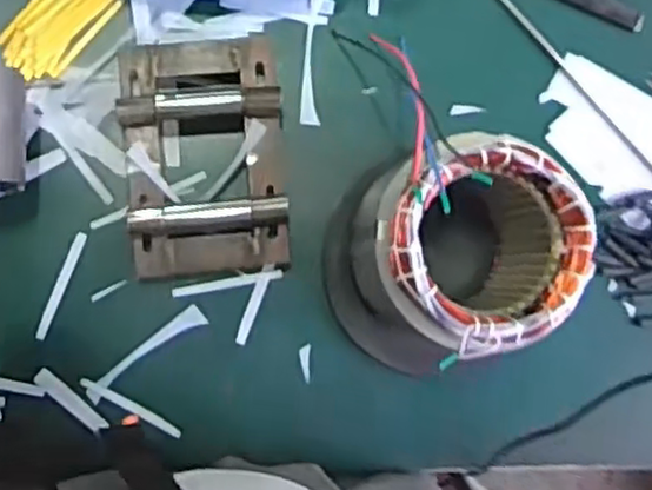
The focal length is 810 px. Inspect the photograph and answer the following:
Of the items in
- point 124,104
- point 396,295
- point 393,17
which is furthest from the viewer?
point 393,17

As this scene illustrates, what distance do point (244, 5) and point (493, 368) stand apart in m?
0.40

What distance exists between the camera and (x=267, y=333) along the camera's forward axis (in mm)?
730

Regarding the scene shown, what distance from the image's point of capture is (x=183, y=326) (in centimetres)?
72.0

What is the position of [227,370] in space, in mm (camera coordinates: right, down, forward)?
(-88, 112, 726)

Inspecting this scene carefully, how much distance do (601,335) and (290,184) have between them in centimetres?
31.9

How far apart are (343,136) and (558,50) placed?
0.22 metres

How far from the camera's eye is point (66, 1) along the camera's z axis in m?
0.70

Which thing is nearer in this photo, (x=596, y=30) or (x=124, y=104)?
(x=124, y=104)

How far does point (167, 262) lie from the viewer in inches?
27.12

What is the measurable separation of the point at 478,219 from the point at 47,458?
434mm

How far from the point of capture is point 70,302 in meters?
0.70

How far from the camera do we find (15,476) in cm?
70.7

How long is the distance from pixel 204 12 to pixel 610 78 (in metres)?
0.38

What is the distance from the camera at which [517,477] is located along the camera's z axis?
162.6cm

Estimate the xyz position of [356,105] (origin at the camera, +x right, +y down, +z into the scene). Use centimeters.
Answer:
(2.7, -12.9, 75.1)

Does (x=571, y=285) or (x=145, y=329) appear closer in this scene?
(x=571, y=285)

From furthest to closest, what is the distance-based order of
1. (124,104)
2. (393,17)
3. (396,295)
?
(393,17) > (124,104) > (396,295)

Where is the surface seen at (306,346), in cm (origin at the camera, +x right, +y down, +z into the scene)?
(-1.8, 9.1, 73.5)

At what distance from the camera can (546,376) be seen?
77.1 centimetres

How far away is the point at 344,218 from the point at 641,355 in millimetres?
301

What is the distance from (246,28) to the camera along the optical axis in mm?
731
